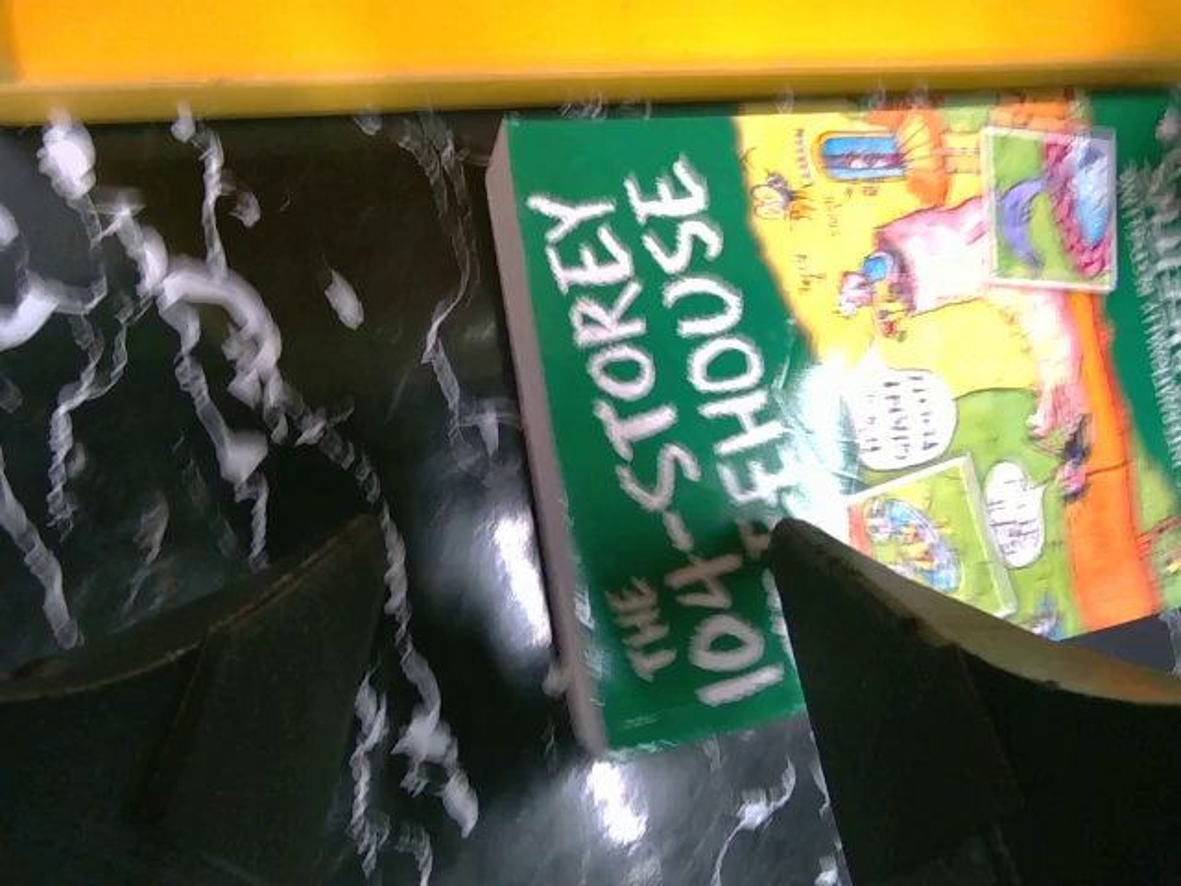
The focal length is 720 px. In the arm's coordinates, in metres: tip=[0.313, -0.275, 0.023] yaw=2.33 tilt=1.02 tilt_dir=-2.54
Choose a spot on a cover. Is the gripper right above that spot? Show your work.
Cover: pixel (831, 370)
Spot straight below the gripper: (584, 543)
Offset right in the picture ≈ 0.052 m
Offset up in the picture ≈ 0.039 m
Picture right, in the arm's axes = (cos(yaw), sin(yaw)) = (cos(2.33), sin(2.33)) = (-0.688, 0.725)
Picture up, in the arm's axes = (-sin(yaw), cos(yaw)) = (-0.725, -0.688)
Move = offset right · picture right + offset up · picture up = 0.052 · (-0.688, 0.725) + 0.039 · (-0.725, -0.688) = (-0.064, 0.011) m
Goal = tip + move = (0.313, -0.275) + (-0.064, 0.011) = (0.249, -0.264) m
Length of the move = √((-0.064)² + 0.011²) = 0.065 m
Lined up (within 0.02 m)? 0.065 ≥ 0.02, so no
